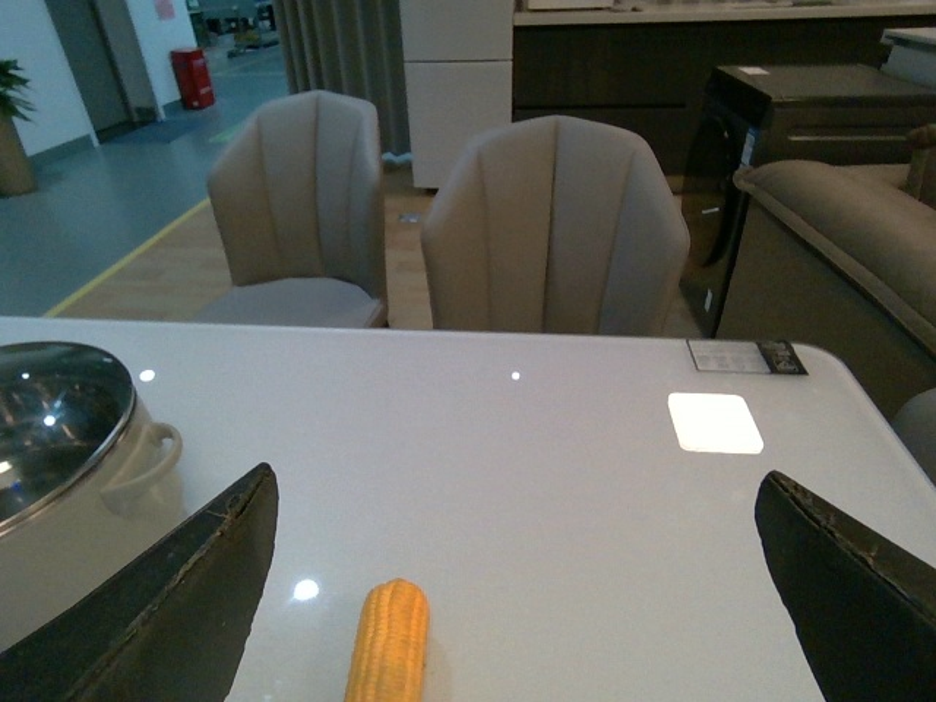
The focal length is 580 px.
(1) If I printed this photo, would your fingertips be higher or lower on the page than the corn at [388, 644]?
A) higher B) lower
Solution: A
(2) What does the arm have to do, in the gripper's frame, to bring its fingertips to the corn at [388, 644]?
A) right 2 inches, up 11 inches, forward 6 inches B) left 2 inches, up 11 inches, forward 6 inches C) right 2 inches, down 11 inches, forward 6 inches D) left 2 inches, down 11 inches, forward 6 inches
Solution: D
